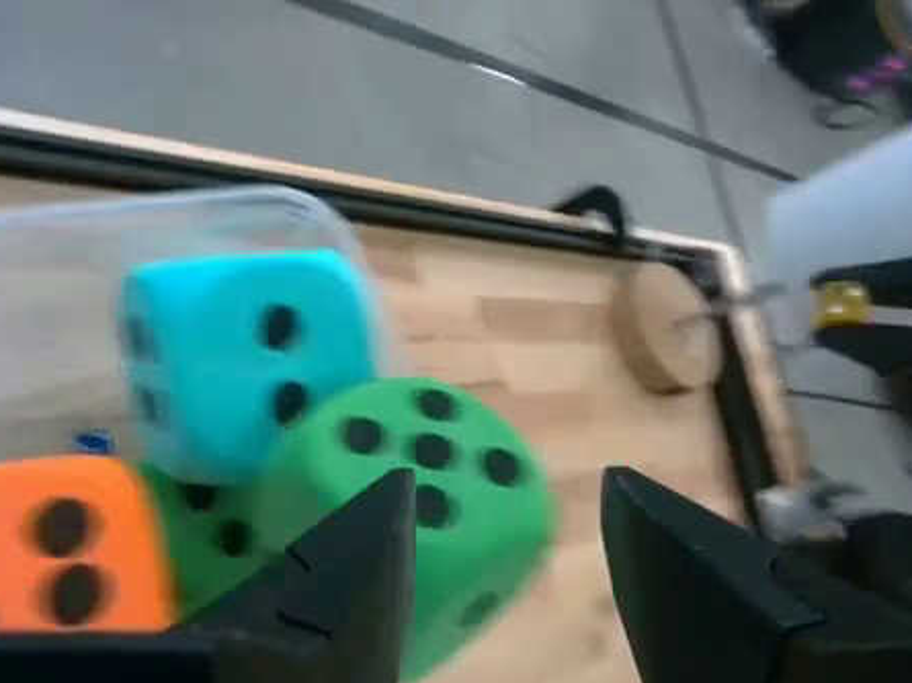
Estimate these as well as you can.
In the wrist view, how should the gripper be shifted to sit in line with the orange die at 13,544? In cm, please.
=> 12.9 left, then 4.8 down
What's the spacing between the jaw tips and the teal die at 251,339? In cm, please. Digits only.
=> 14.8
Sideways adjustment for the bright green die at 396,423? In cm, please.
=> 3.0 left
Is the orange die at 13,544 beyond where the jaws end up after a 2 centimeters advance along their pointing direction? Reply YES or NO.
=> YES
